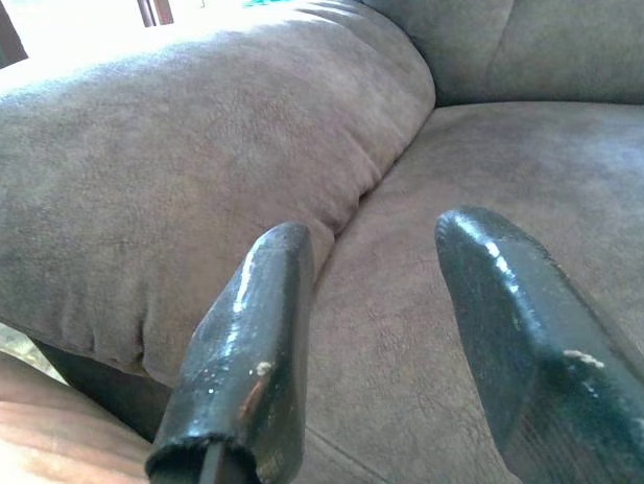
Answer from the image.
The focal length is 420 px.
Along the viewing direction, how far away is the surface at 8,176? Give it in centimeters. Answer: 19.5 cm
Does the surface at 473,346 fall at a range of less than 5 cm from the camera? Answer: No
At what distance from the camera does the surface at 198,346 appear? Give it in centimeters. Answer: 6.1 cm
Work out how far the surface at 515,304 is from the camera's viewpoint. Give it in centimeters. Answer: 6.3 cm
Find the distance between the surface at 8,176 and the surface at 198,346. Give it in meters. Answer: 0.192 m
